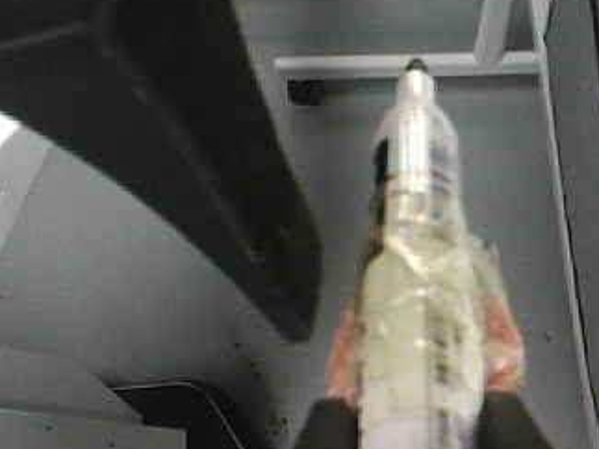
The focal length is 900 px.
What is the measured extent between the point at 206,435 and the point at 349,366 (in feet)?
3.004

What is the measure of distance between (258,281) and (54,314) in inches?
44.48

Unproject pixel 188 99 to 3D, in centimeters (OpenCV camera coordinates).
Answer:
(-1.4, -1.6, 11.9)

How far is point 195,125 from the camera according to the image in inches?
4.66

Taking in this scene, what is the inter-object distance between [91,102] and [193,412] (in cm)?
93.4

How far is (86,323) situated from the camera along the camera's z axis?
47.61 inches

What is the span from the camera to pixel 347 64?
124.4 cm

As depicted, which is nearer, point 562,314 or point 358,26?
point 562,314

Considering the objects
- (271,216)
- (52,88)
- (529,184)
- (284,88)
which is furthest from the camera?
(284,88)

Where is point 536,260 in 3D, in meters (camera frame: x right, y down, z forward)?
(0.310, 0.048, 1.163)

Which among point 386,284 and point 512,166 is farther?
point 512,166

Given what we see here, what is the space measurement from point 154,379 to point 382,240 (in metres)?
1.080

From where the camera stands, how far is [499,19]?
1.135 metres

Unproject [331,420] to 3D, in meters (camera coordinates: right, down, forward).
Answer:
(0.004, 0.023, 0.107)

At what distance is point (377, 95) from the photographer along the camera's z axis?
1.305 meters

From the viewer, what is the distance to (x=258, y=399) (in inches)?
45.30

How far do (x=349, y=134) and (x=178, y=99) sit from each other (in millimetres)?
1177

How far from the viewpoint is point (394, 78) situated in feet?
4.304

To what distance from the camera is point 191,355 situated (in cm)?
118.2

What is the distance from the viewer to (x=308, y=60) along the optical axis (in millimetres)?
1246

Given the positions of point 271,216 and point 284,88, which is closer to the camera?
point 271,216

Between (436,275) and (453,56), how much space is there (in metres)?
1.165

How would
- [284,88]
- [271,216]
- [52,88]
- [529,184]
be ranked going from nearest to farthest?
[52,88], [271,216], [529,184], [284,88]
